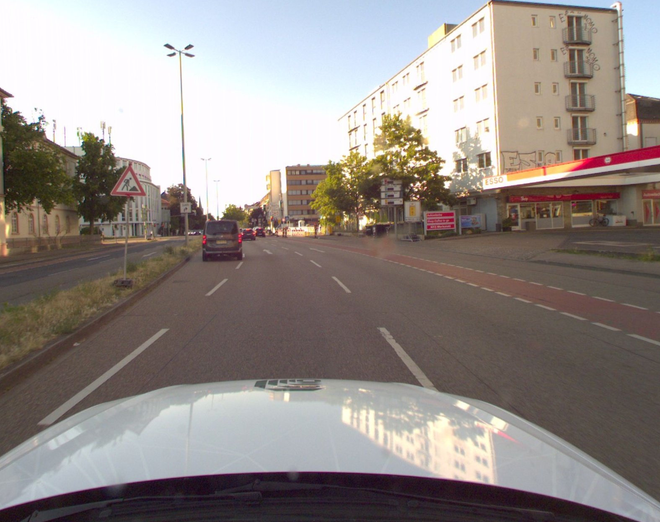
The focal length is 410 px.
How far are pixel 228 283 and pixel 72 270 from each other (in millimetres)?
9297

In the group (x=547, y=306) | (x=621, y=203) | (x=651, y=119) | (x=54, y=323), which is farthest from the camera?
(x=651, y=119)

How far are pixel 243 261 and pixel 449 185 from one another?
91.4 feet

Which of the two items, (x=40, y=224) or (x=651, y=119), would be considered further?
(x=651, y=119)

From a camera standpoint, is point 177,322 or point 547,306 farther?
point 547,306

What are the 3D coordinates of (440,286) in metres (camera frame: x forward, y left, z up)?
(10.14, -2.54, -0.56)

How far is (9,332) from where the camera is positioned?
4.94 m

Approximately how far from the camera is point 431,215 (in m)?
32.3

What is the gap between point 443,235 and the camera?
106 ft

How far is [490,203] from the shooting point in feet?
115

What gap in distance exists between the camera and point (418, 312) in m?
7.22

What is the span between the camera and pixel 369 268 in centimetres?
1442

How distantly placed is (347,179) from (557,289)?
44.4m

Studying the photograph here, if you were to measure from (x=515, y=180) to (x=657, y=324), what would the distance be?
2599cm

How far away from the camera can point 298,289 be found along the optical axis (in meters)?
9.69

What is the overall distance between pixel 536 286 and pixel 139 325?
28.2ft

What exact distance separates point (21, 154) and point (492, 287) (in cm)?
3338

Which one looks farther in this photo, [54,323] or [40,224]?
[40,224]

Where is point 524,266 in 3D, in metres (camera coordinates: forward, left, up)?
(14.47, -6.36, -0.13)

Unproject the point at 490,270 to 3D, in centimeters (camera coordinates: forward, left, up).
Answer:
(1337, -487, -23)

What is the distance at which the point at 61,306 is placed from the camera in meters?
6.61

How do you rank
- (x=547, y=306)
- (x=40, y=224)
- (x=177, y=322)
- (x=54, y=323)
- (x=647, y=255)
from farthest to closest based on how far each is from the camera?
(x=40, y=224) → (x=647, y=255) → (x=547, y=306) → (x=177, y=322) → (x=54, y=323)

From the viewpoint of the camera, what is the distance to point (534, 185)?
33.4m
